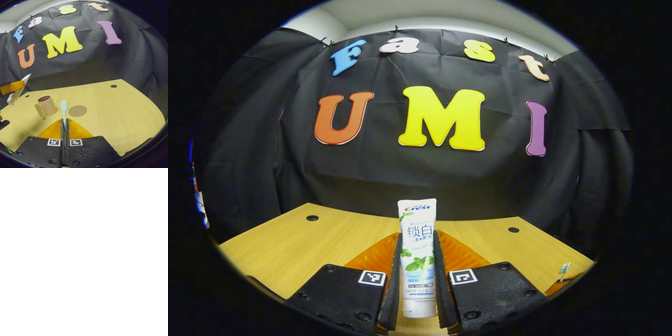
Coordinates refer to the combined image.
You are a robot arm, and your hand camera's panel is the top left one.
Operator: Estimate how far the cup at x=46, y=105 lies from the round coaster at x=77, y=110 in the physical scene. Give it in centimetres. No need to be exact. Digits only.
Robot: 14
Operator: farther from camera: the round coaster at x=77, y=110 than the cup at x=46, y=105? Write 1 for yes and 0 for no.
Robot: 1
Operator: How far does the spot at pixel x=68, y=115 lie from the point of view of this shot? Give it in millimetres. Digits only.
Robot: 303
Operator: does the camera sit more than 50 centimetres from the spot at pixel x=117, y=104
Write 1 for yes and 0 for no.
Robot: 0
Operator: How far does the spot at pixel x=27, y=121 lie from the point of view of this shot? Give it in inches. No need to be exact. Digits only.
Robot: 10
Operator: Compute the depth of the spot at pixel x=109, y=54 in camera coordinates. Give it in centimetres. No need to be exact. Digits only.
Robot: 55
